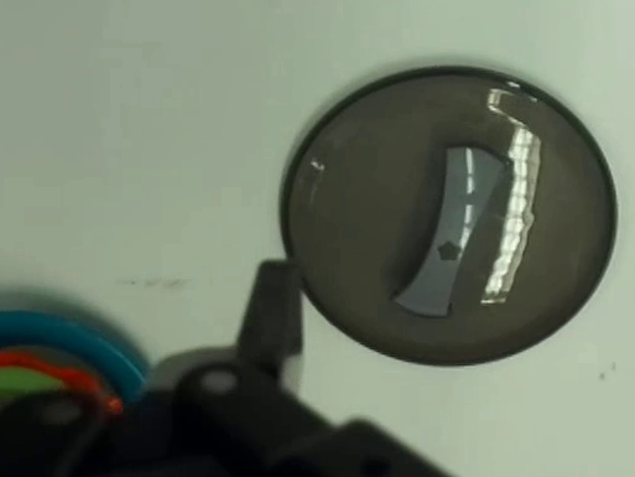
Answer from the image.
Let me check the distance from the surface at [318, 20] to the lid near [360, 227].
About 7.4 cm.

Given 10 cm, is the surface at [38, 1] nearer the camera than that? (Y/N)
N

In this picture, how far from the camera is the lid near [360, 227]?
It's 31.5 cm away.

